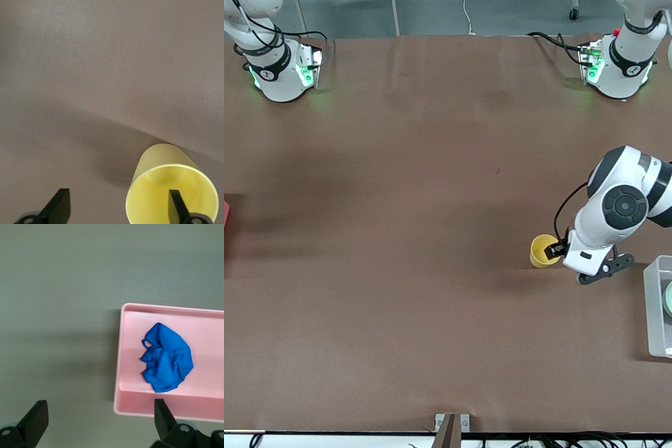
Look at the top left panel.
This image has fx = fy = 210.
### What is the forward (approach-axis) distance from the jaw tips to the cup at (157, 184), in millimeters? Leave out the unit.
81

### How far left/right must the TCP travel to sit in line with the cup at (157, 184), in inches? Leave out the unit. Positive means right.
1.6

